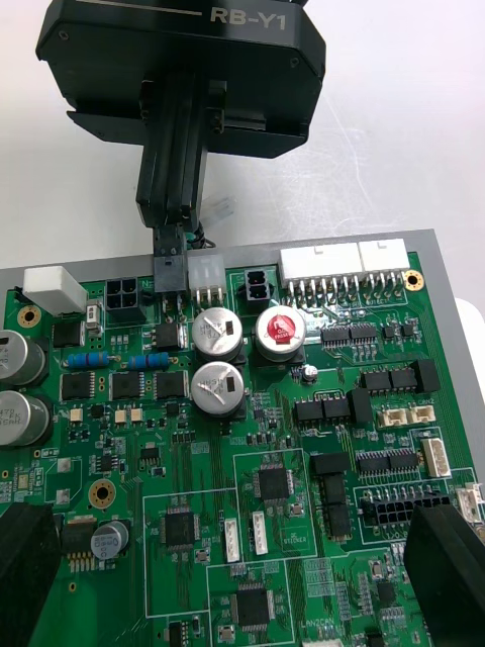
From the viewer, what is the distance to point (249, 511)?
0.444 ft

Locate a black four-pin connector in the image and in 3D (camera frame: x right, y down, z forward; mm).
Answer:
(127, 297), at (-40, -10, 146)

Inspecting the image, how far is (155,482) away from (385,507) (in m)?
0.077

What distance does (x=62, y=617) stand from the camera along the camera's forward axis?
0.414 feet

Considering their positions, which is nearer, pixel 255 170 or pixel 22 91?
pixel 255 170

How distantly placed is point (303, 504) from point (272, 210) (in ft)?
0.889

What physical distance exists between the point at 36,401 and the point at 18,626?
78 mm

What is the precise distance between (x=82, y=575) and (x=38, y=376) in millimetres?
70

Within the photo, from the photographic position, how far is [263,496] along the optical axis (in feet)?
0.445

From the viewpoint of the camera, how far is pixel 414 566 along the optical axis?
93 mm

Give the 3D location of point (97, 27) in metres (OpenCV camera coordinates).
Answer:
(-0.050, -0.106, 0.141)

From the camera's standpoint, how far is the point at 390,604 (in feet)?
0.413

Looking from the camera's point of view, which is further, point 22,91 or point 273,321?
point 22,91

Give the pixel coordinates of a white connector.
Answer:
[206,273]

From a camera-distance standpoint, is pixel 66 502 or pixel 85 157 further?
pixel 85 157

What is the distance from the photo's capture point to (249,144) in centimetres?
19.2

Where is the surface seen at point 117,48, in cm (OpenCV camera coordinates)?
(-4.5, -10.5, 14.9)

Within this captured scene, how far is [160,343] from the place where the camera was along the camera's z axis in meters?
0.150

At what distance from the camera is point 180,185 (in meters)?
0.150
